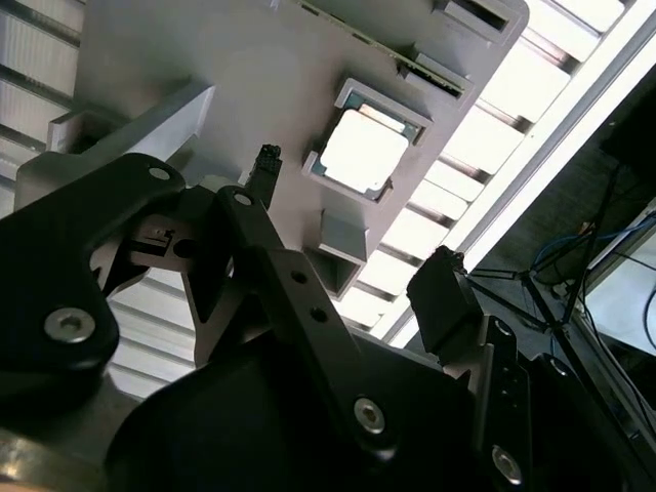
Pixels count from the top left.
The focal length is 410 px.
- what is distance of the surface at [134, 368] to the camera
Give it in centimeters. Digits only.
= 39.2
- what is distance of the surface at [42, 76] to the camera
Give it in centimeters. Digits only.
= 24.5
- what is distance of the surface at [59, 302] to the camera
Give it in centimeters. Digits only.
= 6.1
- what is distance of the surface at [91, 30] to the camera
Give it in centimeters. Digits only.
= 22.7
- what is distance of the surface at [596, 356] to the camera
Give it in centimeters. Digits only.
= 105.8
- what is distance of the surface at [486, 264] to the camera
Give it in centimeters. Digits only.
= 134.1
